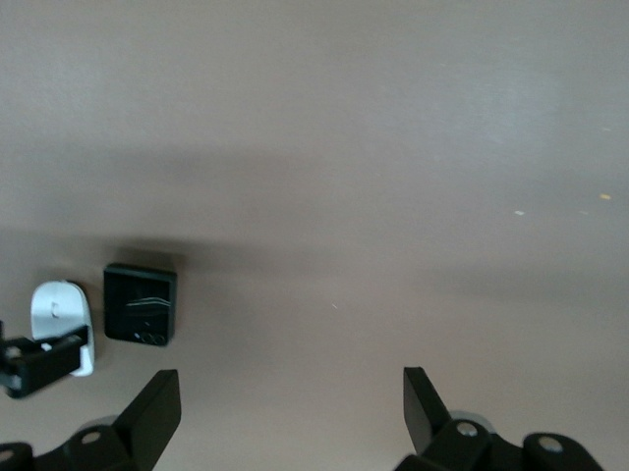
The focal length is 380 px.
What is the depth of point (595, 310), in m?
0.40
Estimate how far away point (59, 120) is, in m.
0.37
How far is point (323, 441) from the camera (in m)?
0.45
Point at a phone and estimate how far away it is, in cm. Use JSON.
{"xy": [141, 302], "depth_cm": 39.4}
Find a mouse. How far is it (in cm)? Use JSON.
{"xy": [62, 317], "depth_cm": 39.4}
